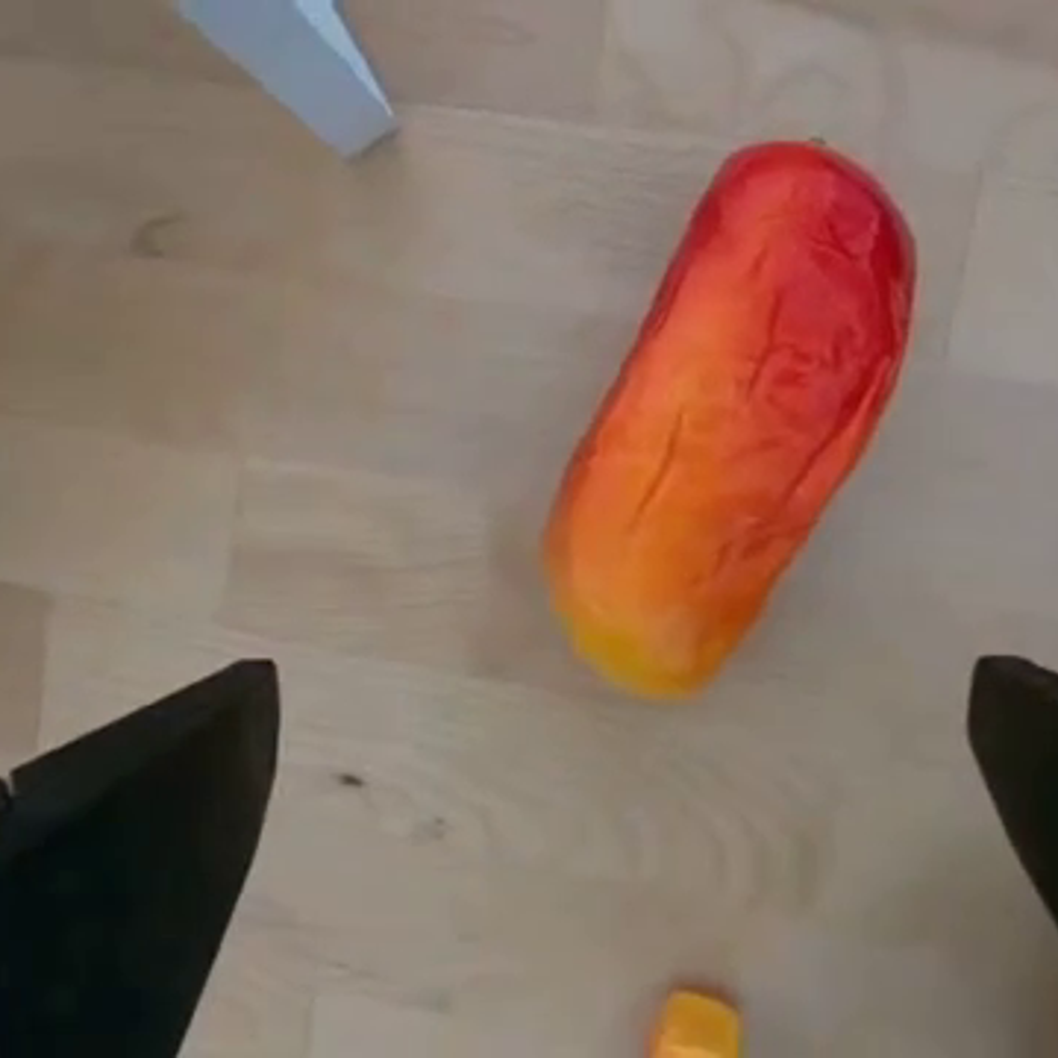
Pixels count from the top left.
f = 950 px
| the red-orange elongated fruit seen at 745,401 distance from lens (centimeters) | 19 |
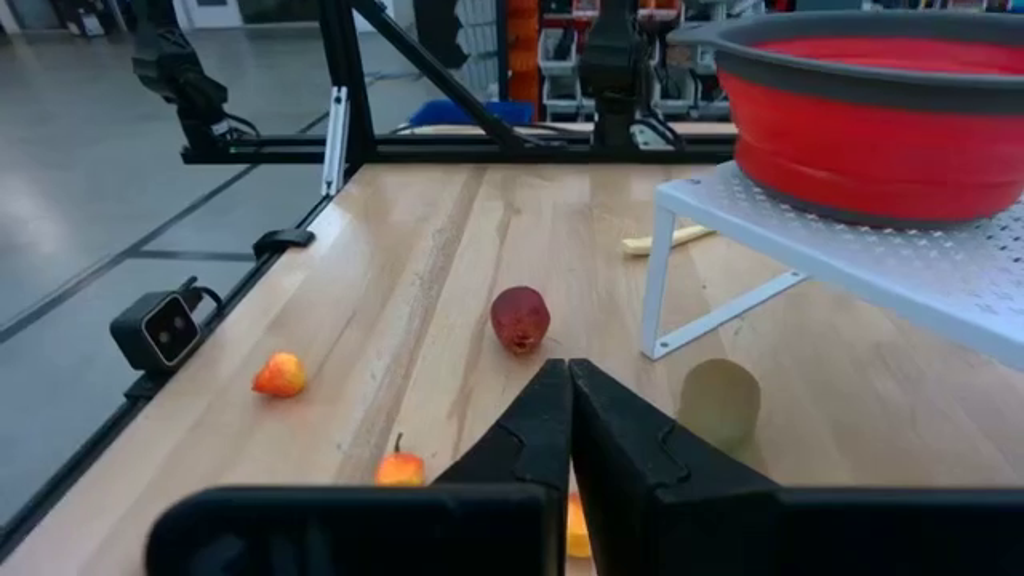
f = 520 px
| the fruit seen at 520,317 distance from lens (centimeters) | 38 |
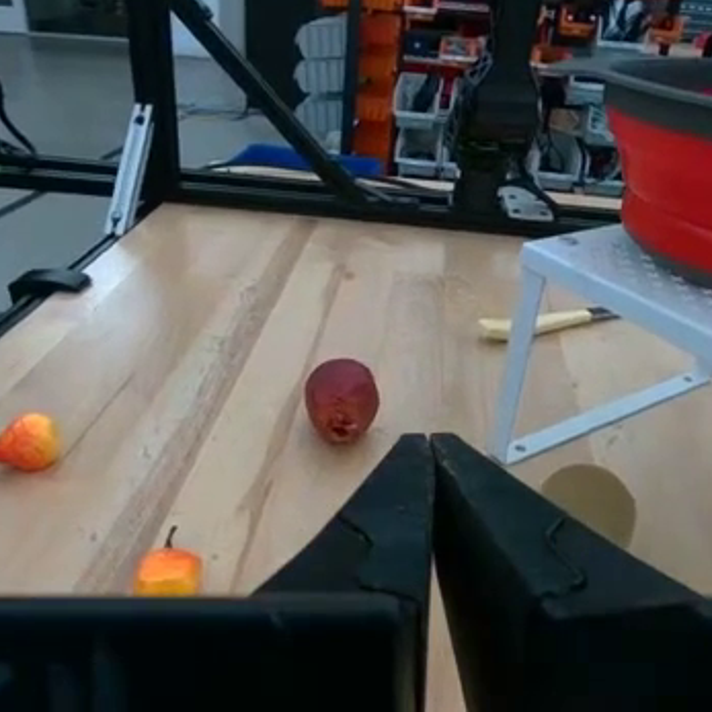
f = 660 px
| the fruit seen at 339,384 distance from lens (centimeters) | 39 |
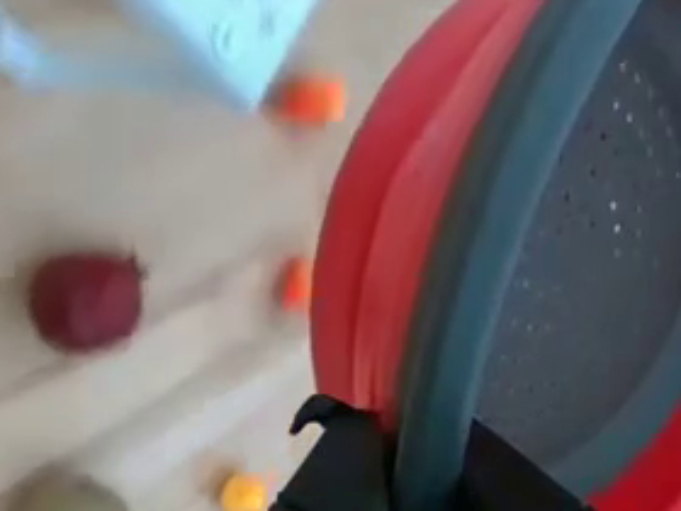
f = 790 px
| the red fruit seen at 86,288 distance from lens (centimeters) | 33 |
